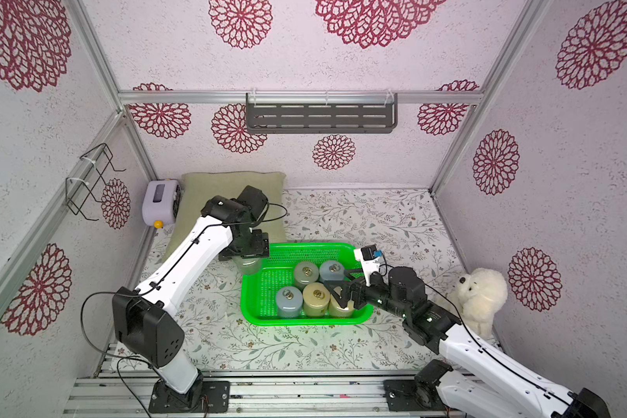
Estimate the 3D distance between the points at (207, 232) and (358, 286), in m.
0.369
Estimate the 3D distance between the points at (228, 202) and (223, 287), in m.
0.482
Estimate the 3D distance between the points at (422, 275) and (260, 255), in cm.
60.4
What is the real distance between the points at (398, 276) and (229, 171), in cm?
84.0
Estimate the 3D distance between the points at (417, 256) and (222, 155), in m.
0.827
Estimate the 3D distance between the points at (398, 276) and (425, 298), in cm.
7.5
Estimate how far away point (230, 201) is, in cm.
57.0
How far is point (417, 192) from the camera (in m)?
1.246
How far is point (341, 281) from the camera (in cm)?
69.3
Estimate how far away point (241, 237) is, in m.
0.626
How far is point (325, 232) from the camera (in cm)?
111.1
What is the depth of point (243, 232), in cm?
59.0
